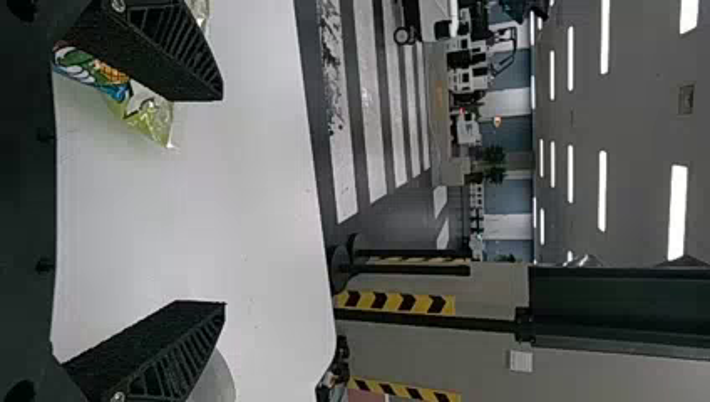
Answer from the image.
**Question:** I want to know how far pixel (x=464, y=305) is from the camera. Use a full sentence.
**Answer:** Pixel (x=464, y=305) lies at roughly 229 cm from the camera.

**Question:** Distance of pixel (x=464, y=305) relative to pixel (x=432, y=196)? Use a full sentence.
**Answer:** The distance from pixel (x=432, y=196) to pixel (x=464, y=305) is 439 cm.

**Question:** Could you estimate how much farther pixel (x=685, y=245) is from the camera than pixel (x=409, y=369)? Use a full sentence.
**Answer:** Subtracting the depth of pixel (x=409, y=369) from that of pixel (x=685, y=245) gives 83 cm.

**Question:** Where along the depth axis is pixel (x=426, y=215), counting from the camera? Use a full sentence.
**Answer:** Measured from the camera, pixel (x=426, y=215) is 591 cm away.

